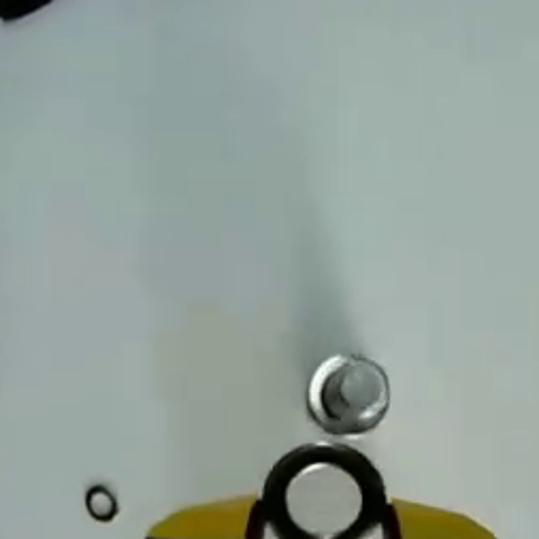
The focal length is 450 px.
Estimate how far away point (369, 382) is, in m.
0.195
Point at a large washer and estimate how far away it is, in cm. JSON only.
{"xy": [324, 454], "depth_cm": 12.5}
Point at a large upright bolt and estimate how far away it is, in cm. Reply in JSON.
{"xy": [346, 390], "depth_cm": 19.2}
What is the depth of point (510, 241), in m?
0.225
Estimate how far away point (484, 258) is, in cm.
22.3
